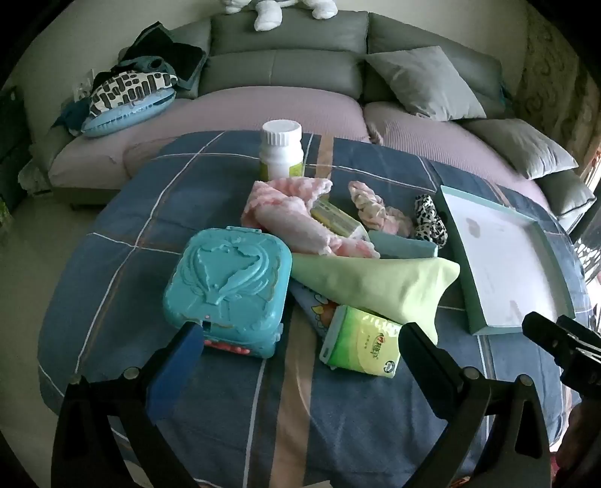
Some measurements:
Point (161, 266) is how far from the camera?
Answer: About 8.9 in.
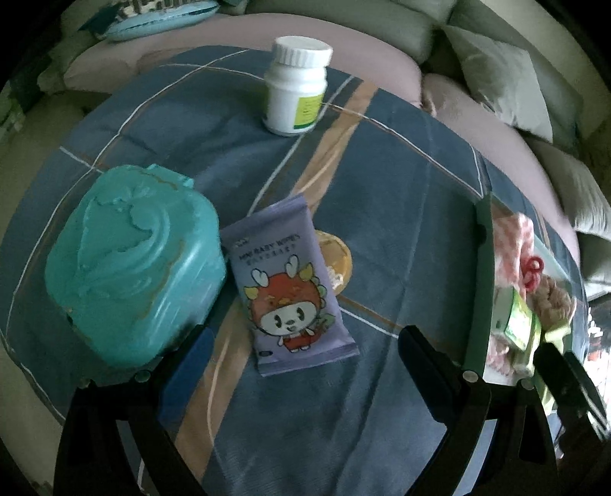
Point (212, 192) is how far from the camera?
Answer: About 6.6 in.
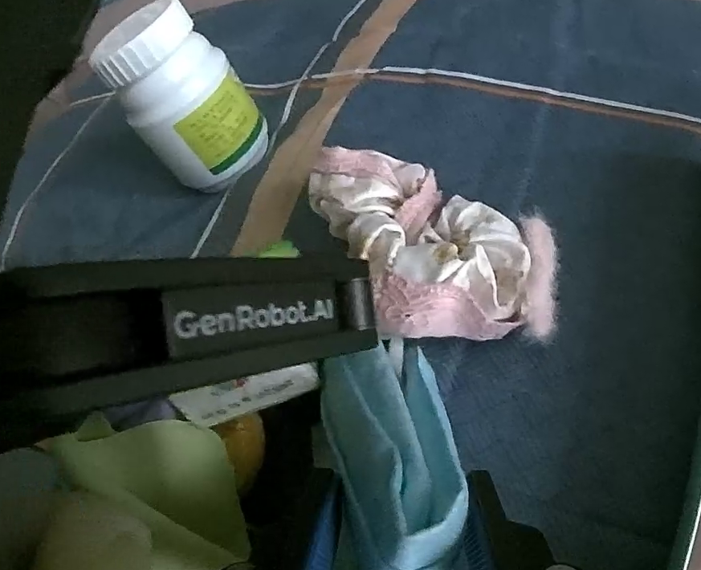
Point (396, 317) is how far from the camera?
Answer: About 5.6 in.
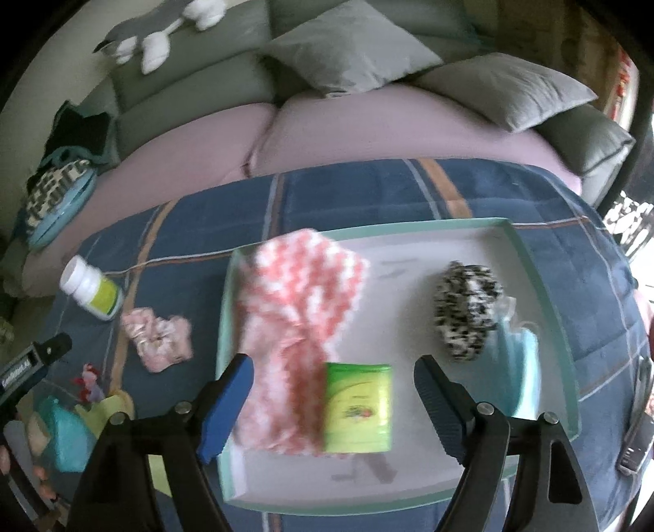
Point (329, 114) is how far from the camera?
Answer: About 17.4 in.
